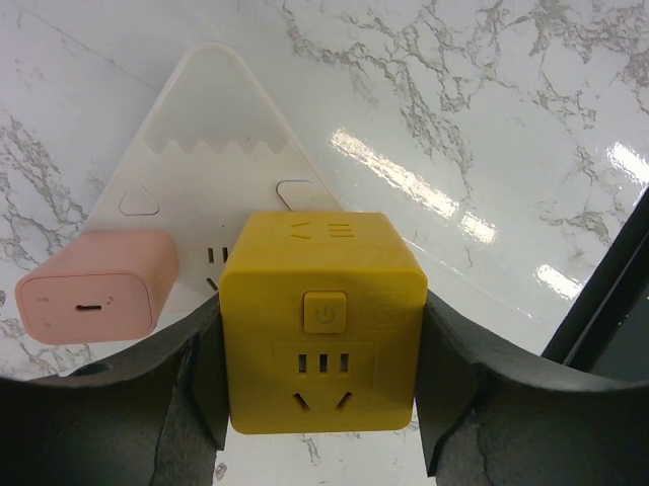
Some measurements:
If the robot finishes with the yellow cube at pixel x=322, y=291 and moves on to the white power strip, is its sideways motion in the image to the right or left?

left

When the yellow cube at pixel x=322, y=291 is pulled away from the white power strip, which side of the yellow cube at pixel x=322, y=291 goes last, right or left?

left

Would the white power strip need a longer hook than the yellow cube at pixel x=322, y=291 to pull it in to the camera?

yes

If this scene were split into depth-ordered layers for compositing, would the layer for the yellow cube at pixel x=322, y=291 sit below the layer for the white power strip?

no

